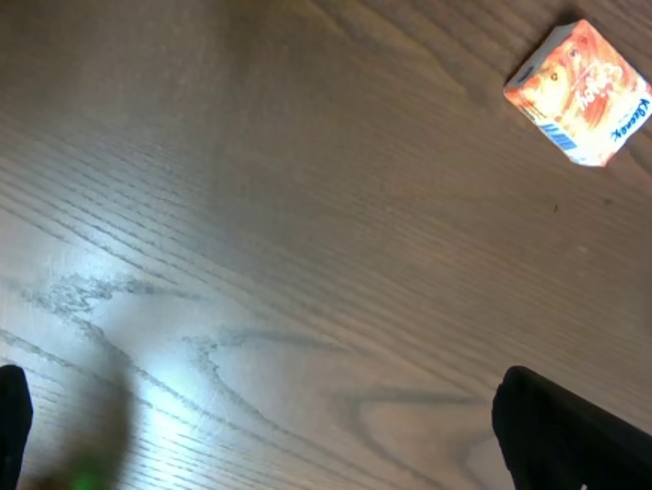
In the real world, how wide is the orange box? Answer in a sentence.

Measured across, the orange box comes to 7.4 cm.

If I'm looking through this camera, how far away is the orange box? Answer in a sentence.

The depth of the orange box is 27.9 cm.

